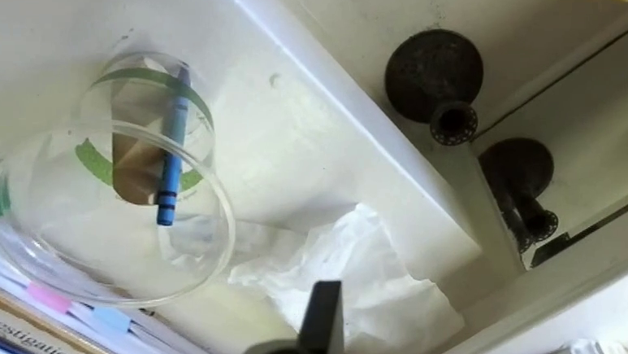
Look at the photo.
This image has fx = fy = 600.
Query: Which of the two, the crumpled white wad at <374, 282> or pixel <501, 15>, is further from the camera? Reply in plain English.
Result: My answer is pixel <501, 15>.
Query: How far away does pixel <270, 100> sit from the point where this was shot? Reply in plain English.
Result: I'd say 13.2 inches.
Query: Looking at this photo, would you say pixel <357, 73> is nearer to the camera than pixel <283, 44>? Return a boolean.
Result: false
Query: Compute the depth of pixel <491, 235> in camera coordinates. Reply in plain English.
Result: Looks like 17.6 inches.
